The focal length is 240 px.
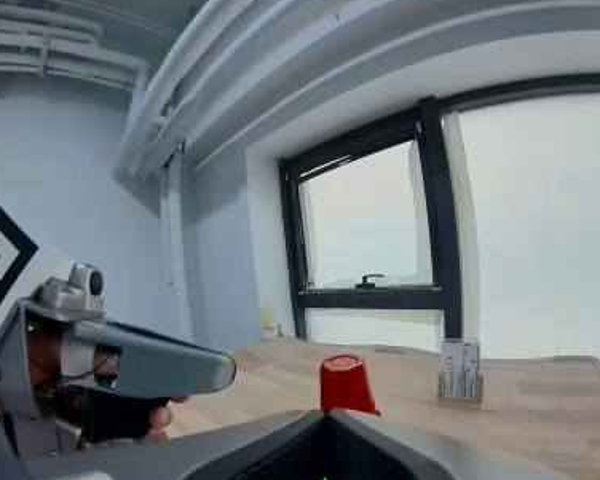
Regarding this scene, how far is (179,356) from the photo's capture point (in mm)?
106

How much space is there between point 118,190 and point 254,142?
1168 mm

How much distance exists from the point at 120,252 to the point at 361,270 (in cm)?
167.3

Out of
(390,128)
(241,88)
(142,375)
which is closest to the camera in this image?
(142,375)

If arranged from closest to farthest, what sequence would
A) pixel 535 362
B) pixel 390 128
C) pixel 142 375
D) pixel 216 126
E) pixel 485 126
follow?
pixel 142 375 → pixel 535 362 → pixel 485 126 → pixel 390 128 → pixel 216 126

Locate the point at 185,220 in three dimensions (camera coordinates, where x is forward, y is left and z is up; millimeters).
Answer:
(1811, 874, 166)

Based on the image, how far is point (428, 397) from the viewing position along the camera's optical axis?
424 millimetres

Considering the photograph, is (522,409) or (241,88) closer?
(522,409)

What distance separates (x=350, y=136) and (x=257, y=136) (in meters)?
0.498

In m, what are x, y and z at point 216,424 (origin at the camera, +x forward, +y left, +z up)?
(0.439, 0.207, -0.412)

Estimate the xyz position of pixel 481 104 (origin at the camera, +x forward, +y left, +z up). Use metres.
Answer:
(0.847, -0.757, 0.637)

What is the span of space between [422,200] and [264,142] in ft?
2.873

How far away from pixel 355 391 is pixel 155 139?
1884 mm

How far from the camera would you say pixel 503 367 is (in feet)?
1.515

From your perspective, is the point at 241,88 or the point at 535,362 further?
the point at 241,88

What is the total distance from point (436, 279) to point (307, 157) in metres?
0.997

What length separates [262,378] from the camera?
68.0 cm

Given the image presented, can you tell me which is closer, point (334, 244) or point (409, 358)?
point (409, 358)

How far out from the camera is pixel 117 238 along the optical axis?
1.584 metres

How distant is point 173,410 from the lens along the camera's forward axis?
510 mm

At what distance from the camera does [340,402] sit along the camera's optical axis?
0.640 feet

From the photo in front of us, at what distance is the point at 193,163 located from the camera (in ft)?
6.123

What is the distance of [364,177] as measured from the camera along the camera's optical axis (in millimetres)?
1254
